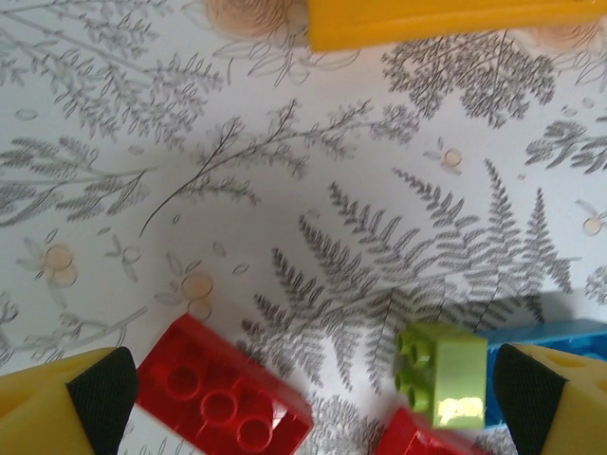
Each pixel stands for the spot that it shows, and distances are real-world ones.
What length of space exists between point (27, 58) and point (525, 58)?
0.724ft

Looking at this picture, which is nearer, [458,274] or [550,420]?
[550,420]

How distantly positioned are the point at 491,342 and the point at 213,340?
0.108 meters

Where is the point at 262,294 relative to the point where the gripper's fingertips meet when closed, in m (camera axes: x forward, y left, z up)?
(0.063, 0.021, 0.006)

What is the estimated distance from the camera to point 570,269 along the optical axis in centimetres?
16.8

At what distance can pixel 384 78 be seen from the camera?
0.165 metres

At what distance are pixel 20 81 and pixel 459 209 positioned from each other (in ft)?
0.644

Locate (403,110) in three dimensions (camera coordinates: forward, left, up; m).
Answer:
(0.165, -0.043, 0.053)

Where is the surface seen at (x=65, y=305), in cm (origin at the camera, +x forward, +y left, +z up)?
(15.1, 9.9, -3.2)

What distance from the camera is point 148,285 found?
154 mm

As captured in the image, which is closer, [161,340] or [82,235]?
[161,340]

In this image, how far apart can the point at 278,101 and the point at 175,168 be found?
0.173 ft

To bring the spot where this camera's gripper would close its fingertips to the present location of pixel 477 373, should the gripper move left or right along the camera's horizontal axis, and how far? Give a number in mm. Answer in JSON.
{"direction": "right", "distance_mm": 59}

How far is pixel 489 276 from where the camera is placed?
6.49 inches

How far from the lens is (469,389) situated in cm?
12.9

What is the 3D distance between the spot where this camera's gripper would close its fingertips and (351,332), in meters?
0.068

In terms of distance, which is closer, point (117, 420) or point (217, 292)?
point (117, 420)

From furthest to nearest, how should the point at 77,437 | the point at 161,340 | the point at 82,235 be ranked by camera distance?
the point at 82,235
the point at 161,340
the point at 77,437

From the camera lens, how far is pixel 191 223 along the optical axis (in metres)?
0.156

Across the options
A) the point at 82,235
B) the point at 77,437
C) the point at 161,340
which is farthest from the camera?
the point at 82,235

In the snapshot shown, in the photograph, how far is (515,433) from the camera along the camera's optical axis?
0.281 ft

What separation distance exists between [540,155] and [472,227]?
0.047m

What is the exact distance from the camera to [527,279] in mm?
166

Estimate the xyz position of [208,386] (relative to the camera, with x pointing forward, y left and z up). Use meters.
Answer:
(0.135, 0.036, -0.058)

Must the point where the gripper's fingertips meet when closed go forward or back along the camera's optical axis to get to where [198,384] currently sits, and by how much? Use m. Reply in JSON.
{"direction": "forward", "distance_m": 0.038}

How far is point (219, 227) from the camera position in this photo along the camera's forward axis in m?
0.157

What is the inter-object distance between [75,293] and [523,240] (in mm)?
196
